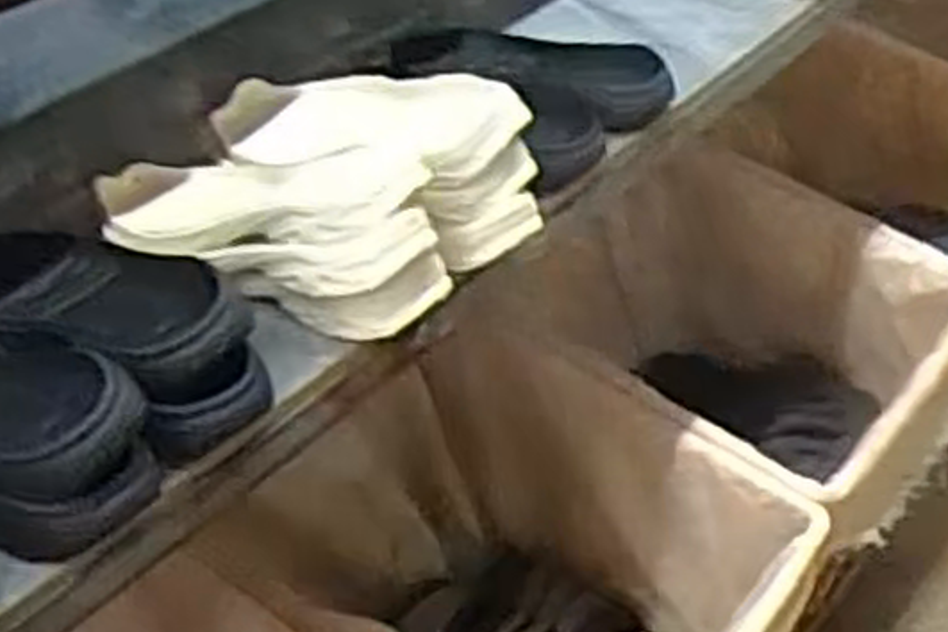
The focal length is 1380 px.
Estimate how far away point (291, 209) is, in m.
0.945
